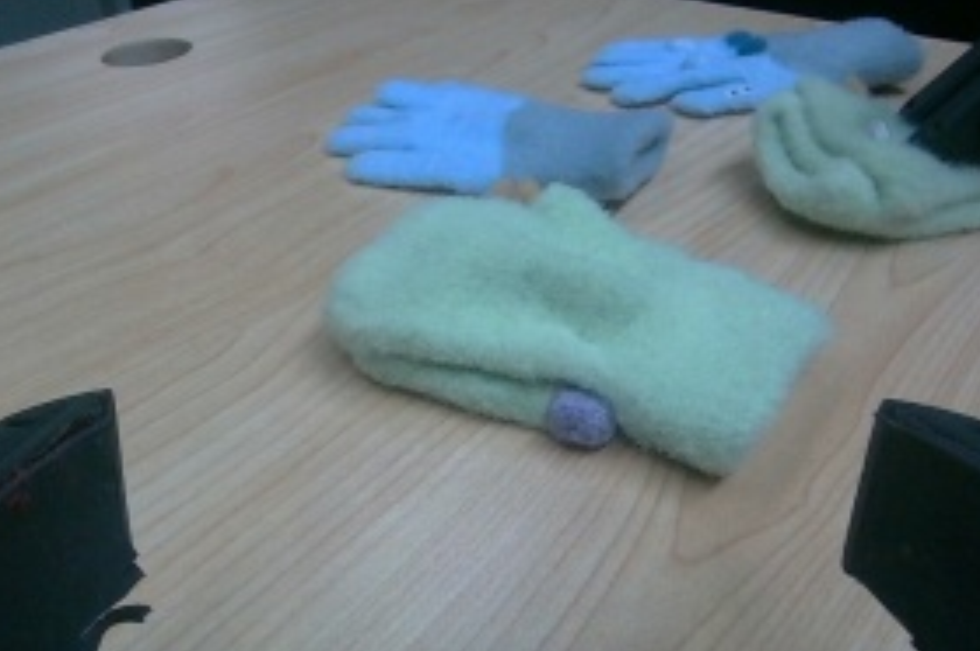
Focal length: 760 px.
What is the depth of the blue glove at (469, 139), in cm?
30.2
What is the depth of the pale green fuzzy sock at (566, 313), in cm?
18.0
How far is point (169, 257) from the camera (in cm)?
25.0
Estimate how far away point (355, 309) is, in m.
0.186
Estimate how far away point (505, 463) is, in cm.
17.3
